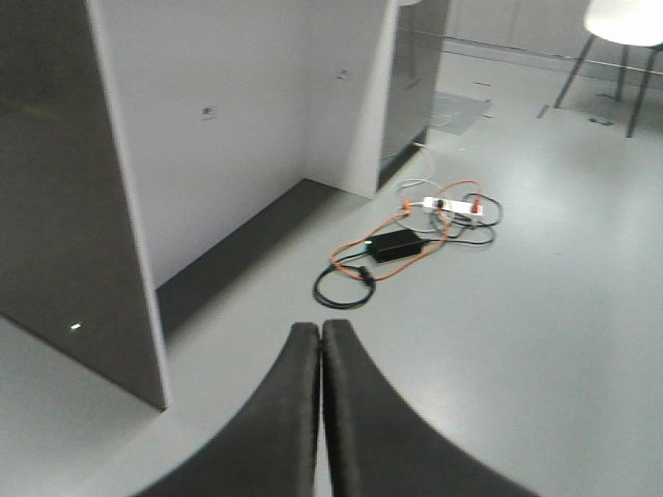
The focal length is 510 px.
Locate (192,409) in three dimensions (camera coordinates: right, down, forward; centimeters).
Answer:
(-28.2, 40.7, 114.7)

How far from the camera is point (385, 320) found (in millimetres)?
1429

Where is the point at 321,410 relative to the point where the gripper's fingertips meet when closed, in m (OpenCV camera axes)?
(0.000, 0.014, 0.002)

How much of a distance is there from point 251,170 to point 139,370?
81.1 centimetres

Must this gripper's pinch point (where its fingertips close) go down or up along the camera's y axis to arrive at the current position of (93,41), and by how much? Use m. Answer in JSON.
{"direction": "up", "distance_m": 0.293}

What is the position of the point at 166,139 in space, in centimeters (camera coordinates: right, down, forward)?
(-39.5, -22.7, 132.9)

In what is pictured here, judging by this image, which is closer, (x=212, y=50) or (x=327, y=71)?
(x=212, y=50)

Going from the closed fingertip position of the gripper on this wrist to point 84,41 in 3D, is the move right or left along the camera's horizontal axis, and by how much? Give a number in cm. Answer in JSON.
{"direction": "left", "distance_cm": 33.6}

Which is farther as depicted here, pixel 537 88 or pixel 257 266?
pixel 537 88

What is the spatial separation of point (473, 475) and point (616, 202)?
2.375m

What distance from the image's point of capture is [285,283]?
1.538m

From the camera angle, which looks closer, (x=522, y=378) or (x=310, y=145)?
(x=522, y=378)

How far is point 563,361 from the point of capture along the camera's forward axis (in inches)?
53.03

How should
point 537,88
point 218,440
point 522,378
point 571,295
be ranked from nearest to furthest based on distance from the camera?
1. point 218,440
2. point 522,378
3. point 571,295
4. point 537,88

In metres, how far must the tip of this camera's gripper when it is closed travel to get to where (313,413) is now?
0.034

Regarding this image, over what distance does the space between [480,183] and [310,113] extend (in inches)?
31.04

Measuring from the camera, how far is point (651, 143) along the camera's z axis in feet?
8.704

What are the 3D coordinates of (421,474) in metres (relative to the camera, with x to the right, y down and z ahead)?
(0.012, 0.030, 0.063)

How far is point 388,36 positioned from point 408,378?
3.525 ft

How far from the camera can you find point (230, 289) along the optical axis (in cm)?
149.9

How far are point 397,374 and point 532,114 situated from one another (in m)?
2.188

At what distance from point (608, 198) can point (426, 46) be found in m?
0.984

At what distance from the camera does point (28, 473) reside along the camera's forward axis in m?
1.006

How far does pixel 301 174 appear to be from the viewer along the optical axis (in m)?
2.089

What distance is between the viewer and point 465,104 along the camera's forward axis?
3.003 m

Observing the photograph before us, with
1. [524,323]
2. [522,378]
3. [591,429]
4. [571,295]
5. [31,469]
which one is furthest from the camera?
[571,295]

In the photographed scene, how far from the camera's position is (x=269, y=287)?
4.982ft
